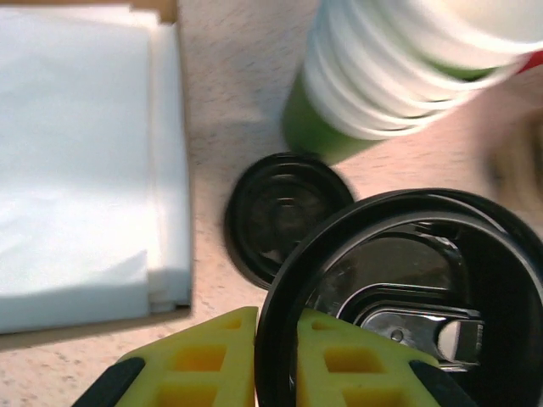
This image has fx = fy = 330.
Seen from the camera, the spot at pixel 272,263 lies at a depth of 21 cm.
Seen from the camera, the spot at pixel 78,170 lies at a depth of 21 cm.
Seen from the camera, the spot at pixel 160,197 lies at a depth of 22 cm.
